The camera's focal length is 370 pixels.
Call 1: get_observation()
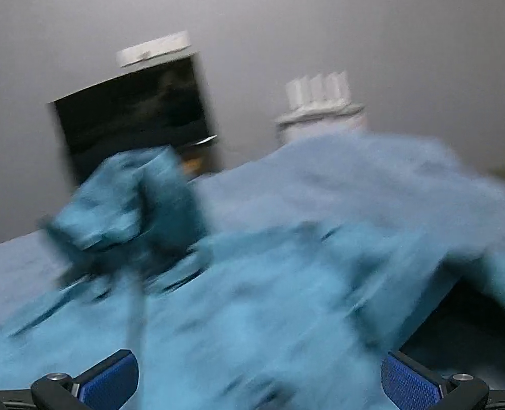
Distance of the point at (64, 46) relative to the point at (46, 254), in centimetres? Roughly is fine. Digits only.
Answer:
151
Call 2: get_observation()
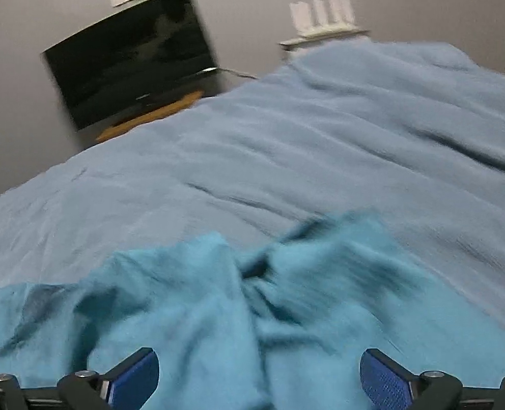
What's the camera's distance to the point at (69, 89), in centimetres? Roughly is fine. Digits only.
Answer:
168
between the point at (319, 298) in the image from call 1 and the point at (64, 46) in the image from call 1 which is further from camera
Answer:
point at (64, 46) in the image from call 1
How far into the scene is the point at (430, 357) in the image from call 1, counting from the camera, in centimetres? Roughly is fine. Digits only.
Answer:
32
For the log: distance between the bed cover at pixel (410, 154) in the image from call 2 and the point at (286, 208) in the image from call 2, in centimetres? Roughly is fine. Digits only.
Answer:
19
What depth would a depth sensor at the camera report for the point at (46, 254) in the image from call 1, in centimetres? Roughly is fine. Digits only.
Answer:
87
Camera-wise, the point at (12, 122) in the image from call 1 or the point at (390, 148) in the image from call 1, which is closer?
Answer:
point at (390, 148) in the image from call 1
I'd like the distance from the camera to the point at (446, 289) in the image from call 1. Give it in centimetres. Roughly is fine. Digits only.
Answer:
29
